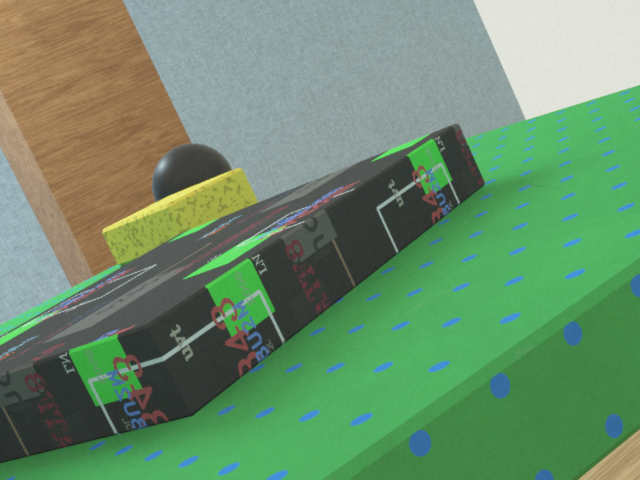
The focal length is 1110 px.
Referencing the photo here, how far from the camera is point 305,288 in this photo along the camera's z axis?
319 millimetres

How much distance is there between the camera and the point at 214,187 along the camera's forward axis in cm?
68.9

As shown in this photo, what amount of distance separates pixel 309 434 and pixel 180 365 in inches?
2.64

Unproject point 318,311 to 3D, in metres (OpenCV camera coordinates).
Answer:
(0.000, 0.021, 0.321)

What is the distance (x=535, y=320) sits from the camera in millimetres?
221

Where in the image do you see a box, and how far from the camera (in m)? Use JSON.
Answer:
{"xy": [218, 299], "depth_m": 0.291}

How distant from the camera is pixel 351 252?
34.0cm

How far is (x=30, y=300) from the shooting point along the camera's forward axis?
3.17m

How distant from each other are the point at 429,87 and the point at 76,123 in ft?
10.18

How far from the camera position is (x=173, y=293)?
30.5 centimetres

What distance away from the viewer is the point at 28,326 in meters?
0.41

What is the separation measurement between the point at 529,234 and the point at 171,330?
9.9 centimetres

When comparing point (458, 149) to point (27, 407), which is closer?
point (27, 407)

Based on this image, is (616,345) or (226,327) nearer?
(616,345)

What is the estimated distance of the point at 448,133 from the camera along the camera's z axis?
0.40 meters

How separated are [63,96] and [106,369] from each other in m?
1.69

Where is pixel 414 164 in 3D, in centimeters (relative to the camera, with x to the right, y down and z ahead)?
(3.2, -2.6, 38.1)
